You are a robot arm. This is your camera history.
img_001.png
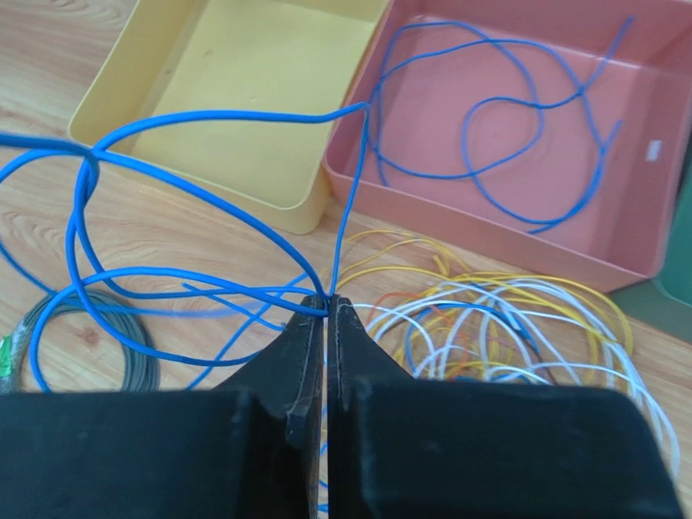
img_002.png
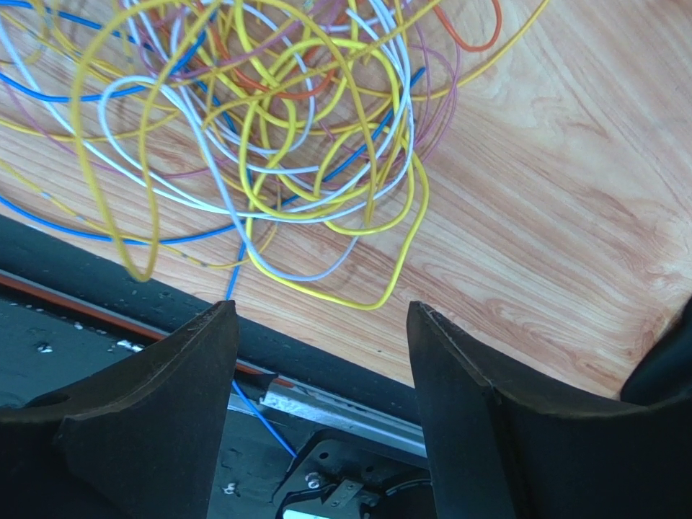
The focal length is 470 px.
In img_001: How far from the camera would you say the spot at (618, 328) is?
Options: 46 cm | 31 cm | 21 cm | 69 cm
31 cm
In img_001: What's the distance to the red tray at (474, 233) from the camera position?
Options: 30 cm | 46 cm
30 cm
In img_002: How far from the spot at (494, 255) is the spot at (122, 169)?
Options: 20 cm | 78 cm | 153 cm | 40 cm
20 cm
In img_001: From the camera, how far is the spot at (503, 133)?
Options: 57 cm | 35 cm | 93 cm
35 cm
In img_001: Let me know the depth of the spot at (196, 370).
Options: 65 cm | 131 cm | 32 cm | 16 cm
32 cm
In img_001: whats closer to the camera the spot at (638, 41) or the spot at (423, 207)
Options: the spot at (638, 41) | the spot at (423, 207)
the spot at (423, 207)
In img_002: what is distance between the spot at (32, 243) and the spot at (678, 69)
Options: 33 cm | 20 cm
33 cm
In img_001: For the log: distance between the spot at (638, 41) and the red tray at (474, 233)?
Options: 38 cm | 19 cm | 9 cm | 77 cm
19 cm
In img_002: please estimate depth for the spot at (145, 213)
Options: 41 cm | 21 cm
21 cm
